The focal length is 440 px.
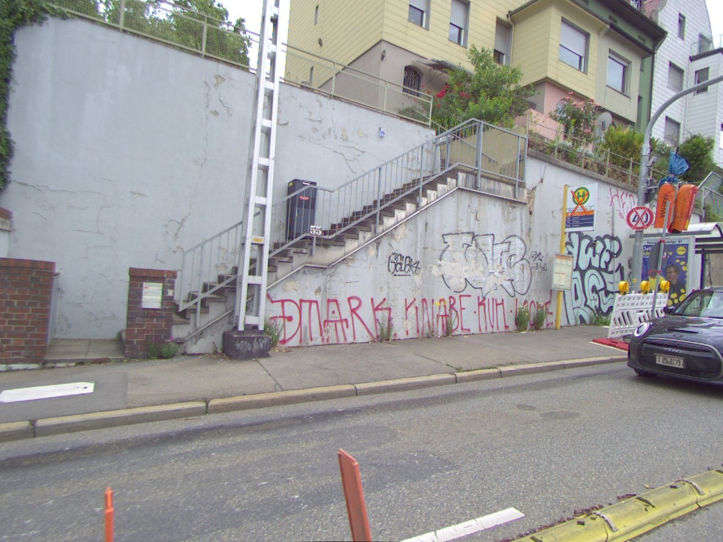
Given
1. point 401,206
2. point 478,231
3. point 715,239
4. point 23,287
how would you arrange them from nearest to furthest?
point 23,287, point 401,206, point 478,231, point 715,239

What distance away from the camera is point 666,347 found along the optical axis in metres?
6.77

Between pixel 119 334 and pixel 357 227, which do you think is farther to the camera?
pixel 357 227

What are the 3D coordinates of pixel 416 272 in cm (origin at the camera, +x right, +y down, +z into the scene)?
(116, 3, 935)

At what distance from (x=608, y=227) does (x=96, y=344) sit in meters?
13.4

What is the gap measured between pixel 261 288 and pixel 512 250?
6.53 meters

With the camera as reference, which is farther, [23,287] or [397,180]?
[397,180]

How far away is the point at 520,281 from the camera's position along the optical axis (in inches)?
434

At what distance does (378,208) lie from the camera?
9309 mm

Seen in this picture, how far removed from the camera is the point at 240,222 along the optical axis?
285 inches

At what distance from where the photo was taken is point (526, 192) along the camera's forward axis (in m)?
11.4

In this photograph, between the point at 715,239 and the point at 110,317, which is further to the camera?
the point at 715,239

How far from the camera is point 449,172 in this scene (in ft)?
32.6

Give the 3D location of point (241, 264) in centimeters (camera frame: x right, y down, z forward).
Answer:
(-187, -9, 687)

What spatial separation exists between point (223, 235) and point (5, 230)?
11.4 ft

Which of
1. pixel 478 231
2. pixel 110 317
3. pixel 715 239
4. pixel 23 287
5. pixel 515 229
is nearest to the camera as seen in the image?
pixel 23 287

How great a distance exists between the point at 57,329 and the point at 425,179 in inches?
298

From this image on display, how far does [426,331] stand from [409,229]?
2087mm

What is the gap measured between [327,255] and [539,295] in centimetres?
608

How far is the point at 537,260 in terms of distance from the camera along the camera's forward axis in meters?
11.5

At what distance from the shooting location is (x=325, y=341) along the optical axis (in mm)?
8145

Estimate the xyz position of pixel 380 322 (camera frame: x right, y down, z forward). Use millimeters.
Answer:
(369, 978, 8748)

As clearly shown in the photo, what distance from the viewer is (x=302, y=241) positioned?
799 cm
